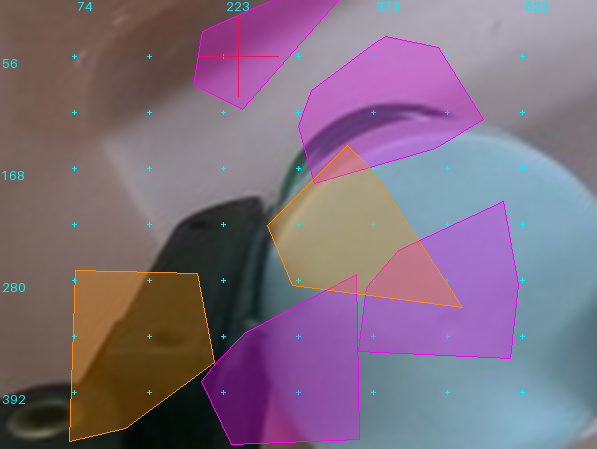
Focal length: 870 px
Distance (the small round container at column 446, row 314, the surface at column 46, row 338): 6.3 cm
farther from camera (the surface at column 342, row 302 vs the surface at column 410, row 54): the surface at column 410, row 54
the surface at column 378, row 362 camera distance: 9.2 cm
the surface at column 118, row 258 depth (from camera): 18.7 cm
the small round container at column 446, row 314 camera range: 9.1 cm
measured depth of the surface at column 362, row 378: 9.2 cm
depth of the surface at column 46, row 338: 12.7 cm
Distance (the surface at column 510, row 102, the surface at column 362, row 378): 12.7 cm
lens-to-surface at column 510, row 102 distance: 20.3 cm
